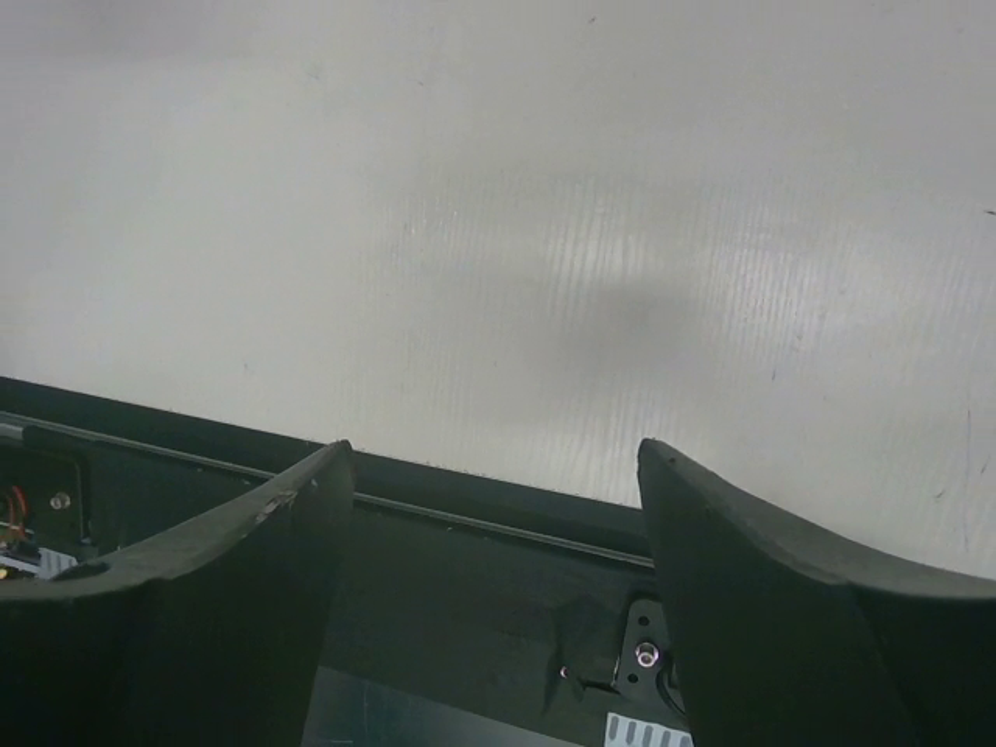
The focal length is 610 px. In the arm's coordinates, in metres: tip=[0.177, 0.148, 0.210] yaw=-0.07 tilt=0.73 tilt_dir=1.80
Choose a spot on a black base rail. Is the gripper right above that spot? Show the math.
Black base rail: pixel (469, 598)
Going straight down, the gripper lands at: (591, 347)
Gap right in the image ≈ -0.074 m
Gap up in the image ≈ -0.167 m
Image right, in the arm's axes = (cos(yaw), sin(yaw)) = (cos(-0.07), sin(-0.07)) = (0.998, -0.070)
Image up, in the arm's axes = (-sin(yaw), cos(yaw)) = (0.070, 0.998)
Move = gap right × image right + gap up × image up = -0.074 × (0.998, -0.070) + (-0.167) × (0.070, 0.998) = (-0.086, -0.161) m
Goal = tip + move = (0.177, 0.148) + (-0.086, -0.161) = (0.091, -0.013) m
Distance to move = √((-0.086)² + (-0.161)²) = 0.183 m
Lined up (within 0.02 m)? 0.183 ≥ 0.02, so no
